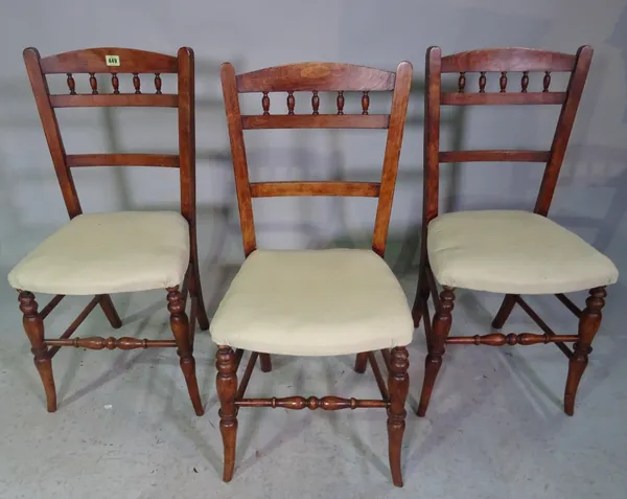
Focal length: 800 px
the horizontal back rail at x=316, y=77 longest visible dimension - 1.1 feet
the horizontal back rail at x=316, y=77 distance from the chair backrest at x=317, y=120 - 0.3 feet
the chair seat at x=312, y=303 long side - 1.3 feet
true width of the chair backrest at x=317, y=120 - 1.3 feet
